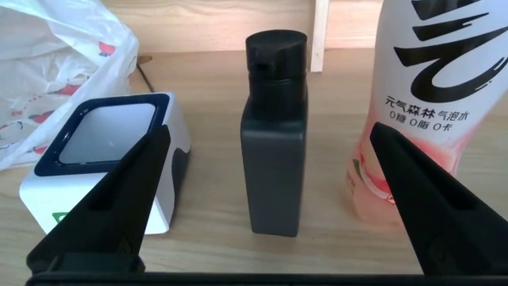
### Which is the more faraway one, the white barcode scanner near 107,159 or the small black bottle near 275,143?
white barcode scanner

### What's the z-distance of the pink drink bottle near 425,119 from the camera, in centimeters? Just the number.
12.8

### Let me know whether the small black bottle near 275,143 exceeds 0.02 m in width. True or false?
True.

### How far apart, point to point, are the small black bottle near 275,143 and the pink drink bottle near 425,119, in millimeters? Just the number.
75

